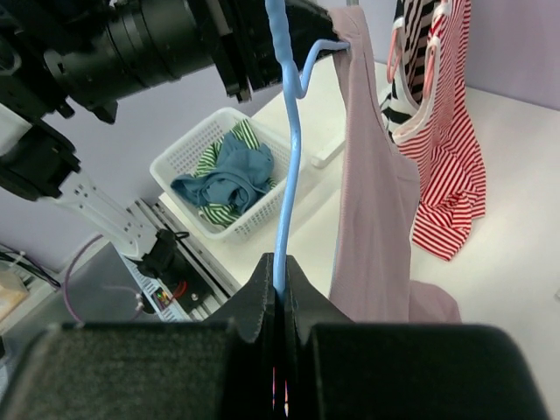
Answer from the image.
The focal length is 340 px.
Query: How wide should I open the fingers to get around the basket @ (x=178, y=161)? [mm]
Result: 266
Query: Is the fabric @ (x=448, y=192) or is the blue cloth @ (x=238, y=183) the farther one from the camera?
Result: blue cloth
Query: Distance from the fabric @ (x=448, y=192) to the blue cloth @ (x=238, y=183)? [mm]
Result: 412
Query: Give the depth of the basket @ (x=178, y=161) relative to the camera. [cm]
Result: 88
